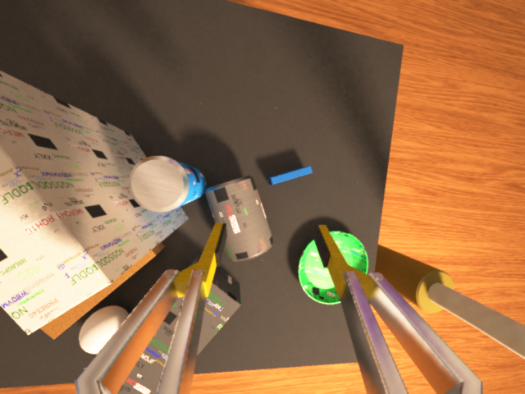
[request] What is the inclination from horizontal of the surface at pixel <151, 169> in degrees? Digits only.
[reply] 0
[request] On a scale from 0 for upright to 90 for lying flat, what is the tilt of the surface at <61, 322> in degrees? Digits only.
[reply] 90
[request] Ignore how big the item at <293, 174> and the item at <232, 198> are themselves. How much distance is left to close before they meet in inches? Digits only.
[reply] 1.1
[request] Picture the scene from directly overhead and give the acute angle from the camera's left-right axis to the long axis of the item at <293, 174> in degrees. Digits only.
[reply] 16
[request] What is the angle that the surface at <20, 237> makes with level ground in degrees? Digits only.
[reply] 0
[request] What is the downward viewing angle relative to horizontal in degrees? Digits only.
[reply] 80
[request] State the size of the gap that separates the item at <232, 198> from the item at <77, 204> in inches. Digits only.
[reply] 1.7
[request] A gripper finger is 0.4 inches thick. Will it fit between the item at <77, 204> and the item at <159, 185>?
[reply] no
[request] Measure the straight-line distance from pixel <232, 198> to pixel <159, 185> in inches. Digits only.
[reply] 3.6
